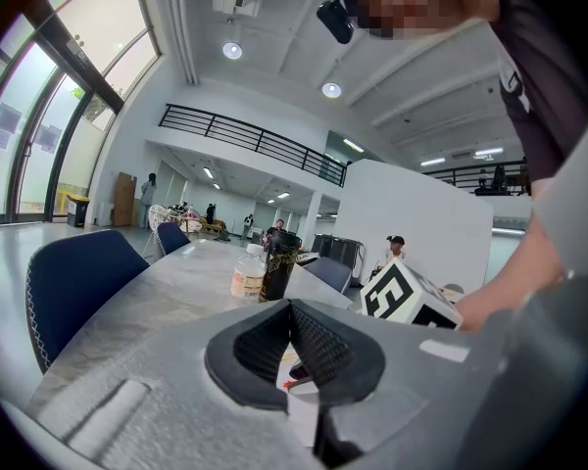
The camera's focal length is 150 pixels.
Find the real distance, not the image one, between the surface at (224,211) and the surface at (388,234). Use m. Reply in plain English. Best guess: 6.26 m.
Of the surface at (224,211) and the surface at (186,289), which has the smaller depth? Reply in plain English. Should be the surface at (186,289).
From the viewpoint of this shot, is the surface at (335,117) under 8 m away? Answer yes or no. Yes
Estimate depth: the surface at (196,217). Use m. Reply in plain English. I'd say 2.13 m.
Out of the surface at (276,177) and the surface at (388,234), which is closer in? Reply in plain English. The surface at (388,234) is closest.
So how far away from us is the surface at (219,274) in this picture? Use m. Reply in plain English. Estimated at 0.44 m.
